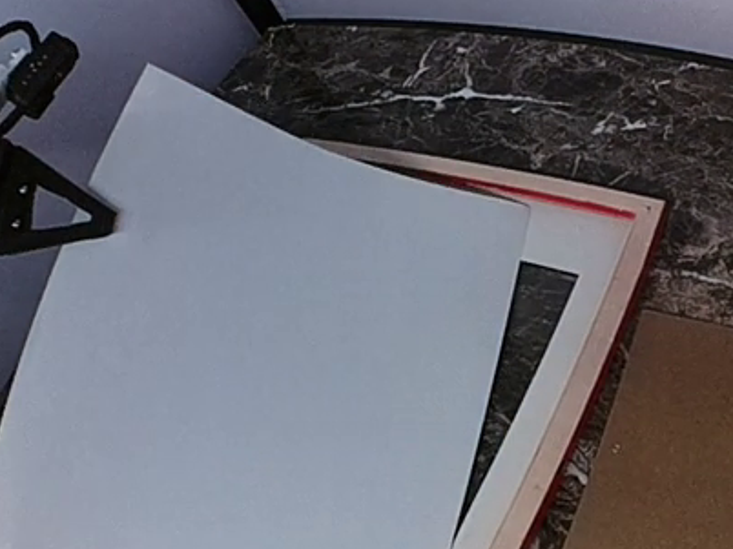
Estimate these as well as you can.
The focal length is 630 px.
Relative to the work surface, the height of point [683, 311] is 0.000 m.
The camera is 0.354 m above the work surface.
